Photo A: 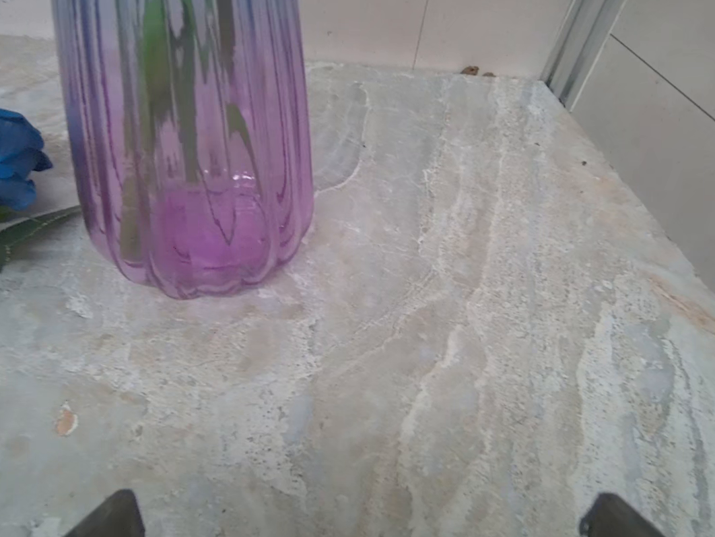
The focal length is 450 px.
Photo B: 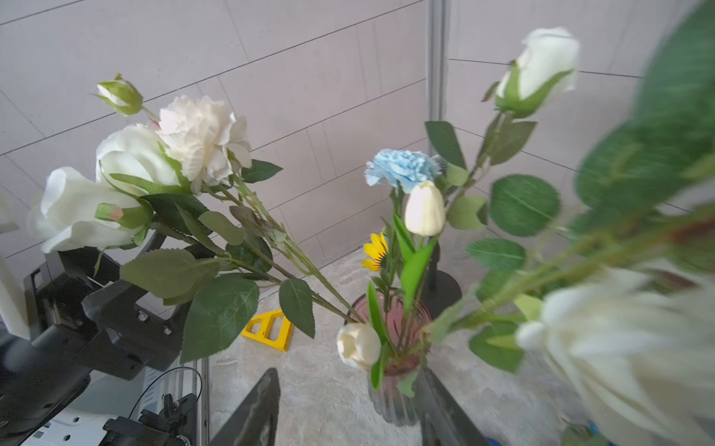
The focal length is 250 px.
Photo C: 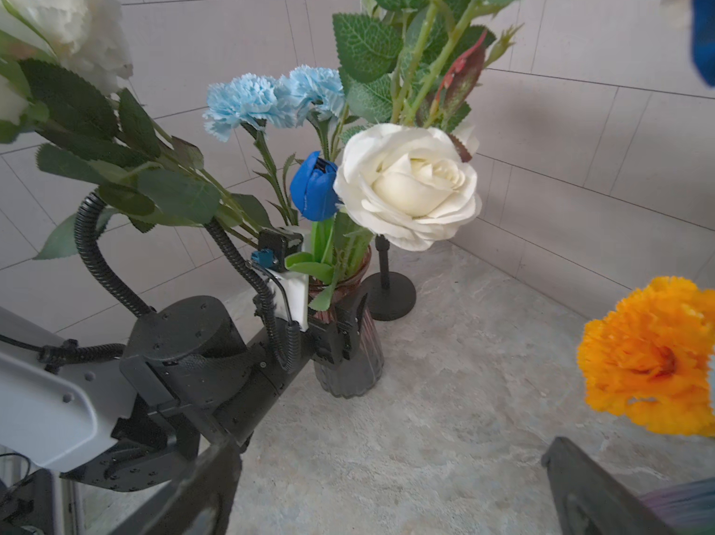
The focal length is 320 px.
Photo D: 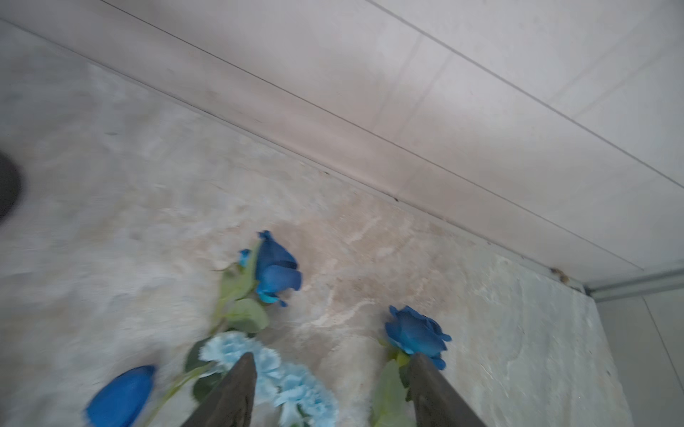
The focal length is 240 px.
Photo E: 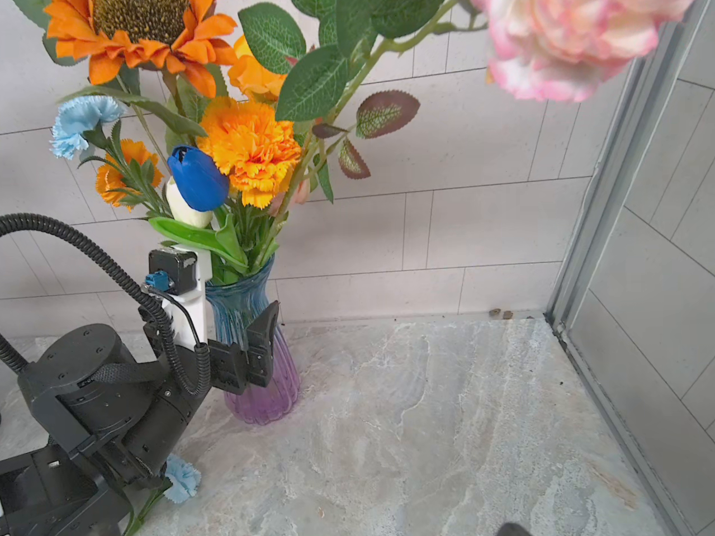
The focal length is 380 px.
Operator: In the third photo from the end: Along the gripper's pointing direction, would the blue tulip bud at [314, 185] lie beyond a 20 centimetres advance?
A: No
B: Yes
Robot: A
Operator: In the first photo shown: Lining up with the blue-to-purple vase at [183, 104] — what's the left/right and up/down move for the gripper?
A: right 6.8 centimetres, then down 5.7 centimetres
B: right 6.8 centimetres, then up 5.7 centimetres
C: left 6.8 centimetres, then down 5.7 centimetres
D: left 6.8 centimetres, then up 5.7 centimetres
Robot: D
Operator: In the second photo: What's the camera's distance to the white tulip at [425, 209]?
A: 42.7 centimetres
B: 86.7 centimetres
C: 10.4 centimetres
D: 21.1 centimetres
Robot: D
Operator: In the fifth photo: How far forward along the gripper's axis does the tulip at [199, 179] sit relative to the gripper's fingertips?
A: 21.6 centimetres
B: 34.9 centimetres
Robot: A
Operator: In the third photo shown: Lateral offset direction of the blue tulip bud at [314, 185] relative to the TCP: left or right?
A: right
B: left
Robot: B
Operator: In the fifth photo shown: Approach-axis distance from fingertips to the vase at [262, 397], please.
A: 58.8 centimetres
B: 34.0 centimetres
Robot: B
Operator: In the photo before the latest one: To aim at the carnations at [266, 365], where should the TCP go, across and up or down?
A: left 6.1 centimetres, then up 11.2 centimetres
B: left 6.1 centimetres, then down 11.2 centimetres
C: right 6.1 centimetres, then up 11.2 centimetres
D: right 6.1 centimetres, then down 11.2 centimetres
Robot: B
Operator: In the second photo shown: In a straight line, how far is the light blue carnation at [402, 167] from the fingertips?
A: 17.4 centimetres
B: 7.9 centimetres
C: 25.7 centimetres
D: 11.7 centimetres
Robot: A
